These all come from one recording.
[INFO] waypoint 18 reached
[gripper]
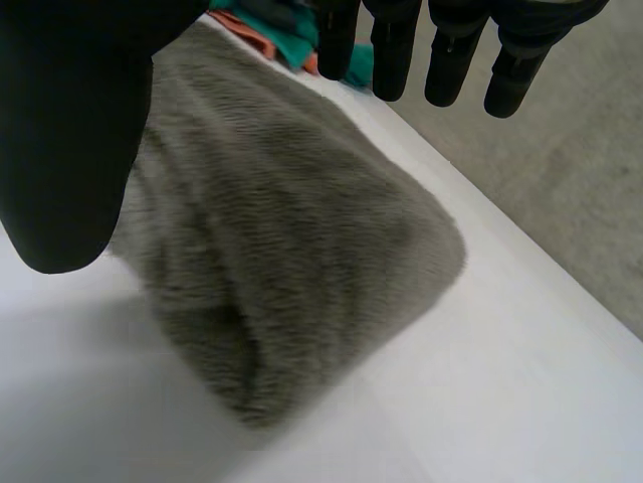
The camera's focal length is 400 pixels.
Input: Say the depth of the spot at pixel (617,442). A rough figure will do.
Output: 28 cm
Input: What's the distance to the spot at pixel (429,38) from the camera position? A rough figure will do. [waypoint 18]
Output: 72 cm
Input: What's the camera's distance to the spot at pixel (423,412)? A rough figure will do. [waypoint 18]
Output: 19 cm
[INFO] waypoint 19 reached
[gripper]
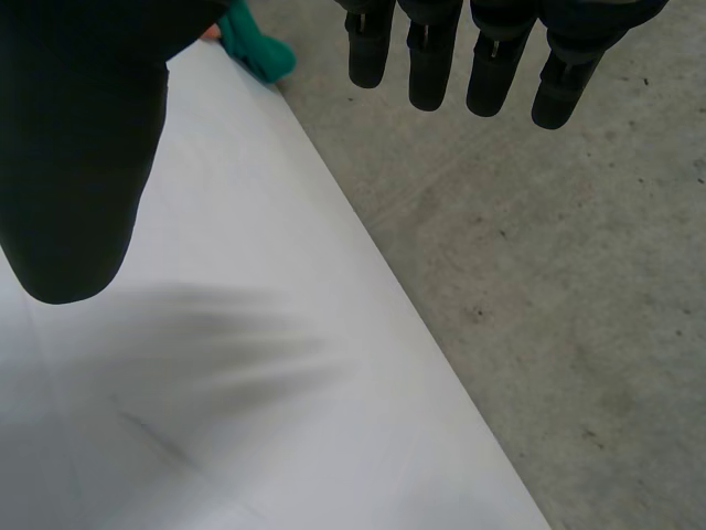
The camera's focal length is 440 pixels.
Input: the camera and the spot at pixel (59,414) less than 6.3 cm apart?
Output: No
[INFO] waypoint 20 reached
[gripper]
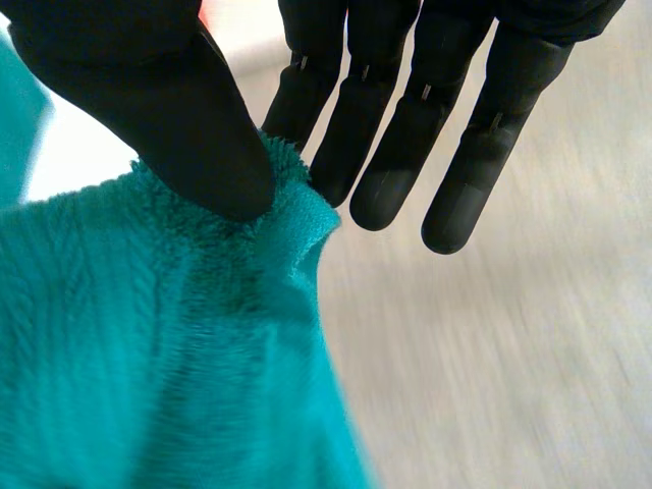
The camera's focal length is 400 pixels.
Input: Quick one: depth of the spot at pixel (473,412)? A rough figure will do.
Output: 51 cm
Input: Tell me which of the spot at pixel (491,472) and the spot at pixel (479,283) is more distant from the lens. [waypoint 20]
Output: The spot at pixel (479,283)
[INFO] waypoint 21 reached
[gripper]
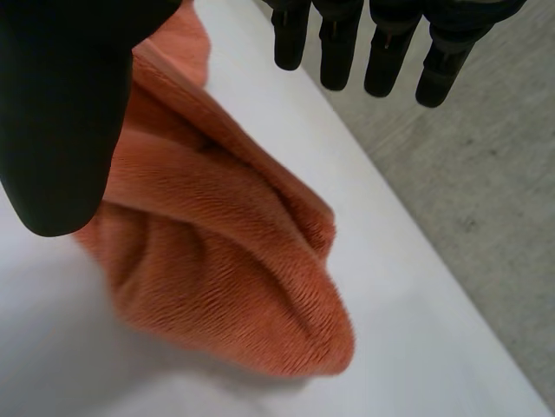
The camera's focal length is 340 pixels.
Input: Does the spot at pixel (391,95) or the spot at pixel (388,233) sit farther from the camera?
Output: The spot at pixel (391,95)
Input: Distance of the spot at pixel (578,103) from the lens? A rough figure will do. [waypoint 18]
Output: 58 cm
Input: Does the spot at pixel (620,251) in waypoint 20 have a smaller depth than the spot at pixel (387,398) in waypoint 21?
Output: No
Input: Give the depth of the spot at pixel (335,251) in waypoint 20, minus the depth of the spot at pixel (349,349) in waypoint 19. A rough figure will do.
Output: 26 cm
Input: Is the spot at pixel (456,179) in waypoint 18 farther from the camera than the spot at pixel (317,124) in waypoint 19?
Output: No
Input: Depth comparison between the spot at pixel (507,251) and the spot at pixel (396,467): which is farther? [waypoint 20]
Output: The spot at pixel (507,251)
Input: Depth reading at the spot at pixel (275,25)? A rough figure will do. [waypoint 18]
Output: 50 cm
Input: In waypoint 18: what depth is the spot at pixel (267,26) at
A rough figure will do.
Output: 50 cm
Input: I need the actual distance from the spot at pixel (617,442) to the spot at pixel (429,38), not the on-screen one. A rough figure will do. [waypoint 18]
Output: 67 cm
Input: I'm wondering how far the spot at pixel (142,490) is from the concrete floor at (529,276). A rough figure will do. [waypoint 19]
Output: 55 cm
